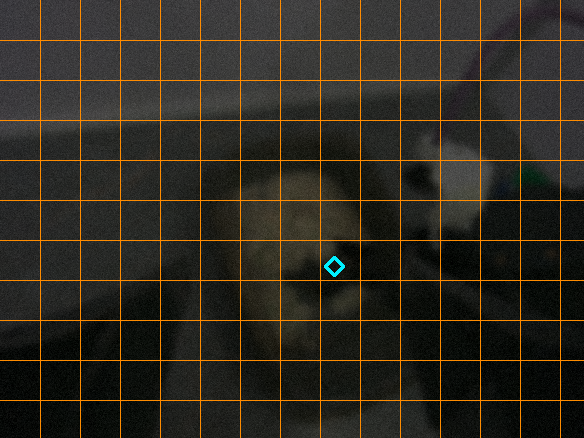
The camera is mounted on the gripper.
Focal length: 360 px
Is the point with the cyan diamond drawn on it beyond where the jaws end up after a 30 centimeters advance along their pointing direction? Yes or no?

No.

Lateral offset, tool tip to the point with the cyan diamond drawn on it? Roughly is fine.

Right by 5 centimeters.

